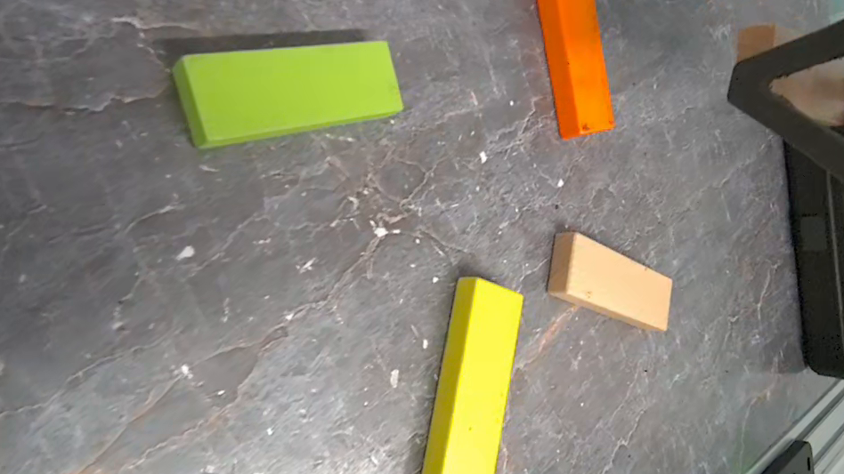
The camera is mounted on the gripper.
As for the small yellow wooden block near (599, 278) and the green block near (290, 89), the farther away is the small yellow wooden block.
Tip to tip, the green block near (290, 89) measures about 3.0 in.
